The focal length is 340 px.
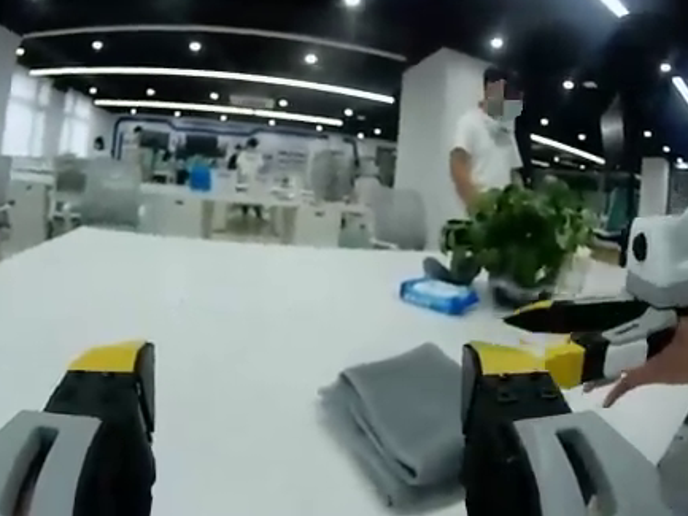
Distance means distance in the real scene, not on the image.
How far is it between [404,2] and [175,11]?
2.616 m

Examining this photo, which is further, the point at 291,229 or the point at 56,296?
the point at 291,229

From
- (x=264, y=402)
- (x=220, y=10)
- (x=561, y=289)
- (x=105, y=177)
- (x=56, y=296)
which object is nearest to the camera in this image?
(x=264, y=402)

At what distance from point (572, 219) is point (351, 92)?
5.336 metres

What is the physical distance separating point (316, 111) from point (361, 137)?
2.988 ft

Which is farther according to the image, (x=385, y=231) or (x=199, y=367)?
(x=385, y=231)

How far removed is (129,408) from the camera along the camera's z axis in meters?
0.070

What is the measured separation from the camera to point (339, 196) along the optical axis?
3762 mm

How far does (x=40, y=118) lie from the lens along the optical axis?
3591 millimetres

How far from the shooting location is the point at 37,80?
10.480 ft

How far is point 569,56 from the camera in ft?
10.277

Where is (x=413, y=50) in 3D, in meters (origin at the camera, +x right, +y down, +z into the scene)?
(1.002, -2.673, 3.767)

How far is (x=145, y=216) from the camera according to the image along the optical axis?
7.573 feet

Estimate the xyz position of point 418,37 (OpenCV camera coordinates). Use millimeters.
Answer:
(1008, -2651, 3443)

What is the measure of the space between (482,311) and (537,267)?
0.536 ft

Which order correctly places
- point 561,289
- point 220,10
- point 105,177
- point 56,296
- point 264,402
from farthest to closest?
1. point 220,10
2. point 105,177
3. point 561,289
4. point 56,296
5. point 264,402

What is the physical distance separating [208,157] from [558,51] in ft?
18.820

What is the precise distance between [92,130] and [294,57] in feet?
13.553

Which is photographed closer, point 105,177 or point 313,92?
point 105,177

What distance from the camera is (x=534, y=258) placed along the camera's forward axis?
2.092 feet

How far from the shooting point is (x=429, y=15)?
2958mm

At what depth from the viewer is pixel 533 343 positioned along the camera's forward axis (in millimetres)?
559

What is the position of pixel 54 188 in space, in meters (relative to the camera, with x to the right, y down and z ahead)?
(-2.238, -0.451, 1.871)
